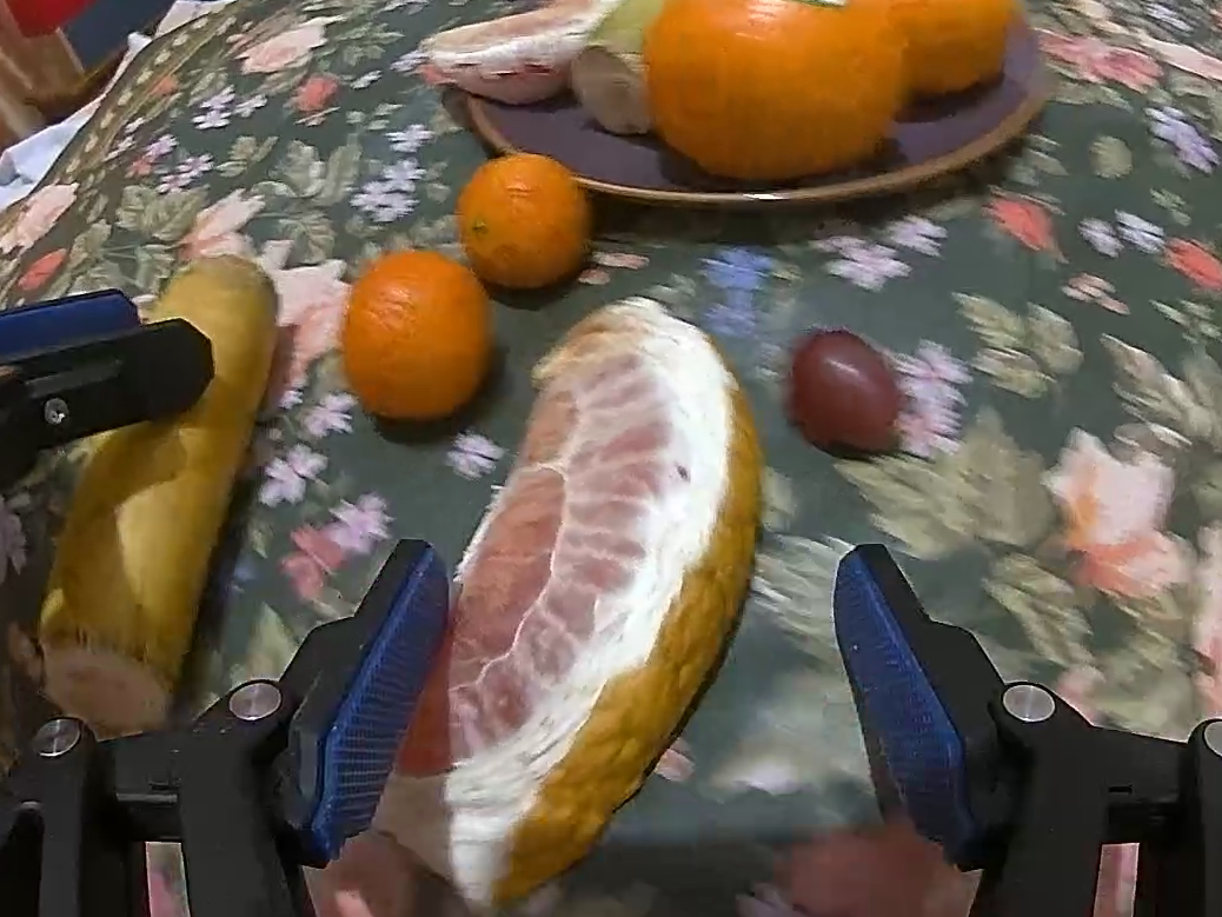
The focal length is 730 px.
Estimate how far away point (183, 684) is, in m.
0.12
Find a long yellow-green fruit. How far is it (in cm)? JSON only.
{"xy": [140, 532], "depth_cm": 11.3}
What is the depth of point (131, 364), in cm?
11.6
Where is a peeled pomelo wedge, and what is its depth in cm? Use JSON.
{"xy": [598, 585], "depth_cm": 10.4}
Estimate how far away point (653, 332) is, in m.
0.14
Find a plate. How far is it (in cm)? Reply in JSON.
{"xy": [944, 133], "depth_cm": 17.9}
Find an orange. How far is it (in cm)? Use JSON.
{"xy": [519, 207], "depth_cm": 16.5}
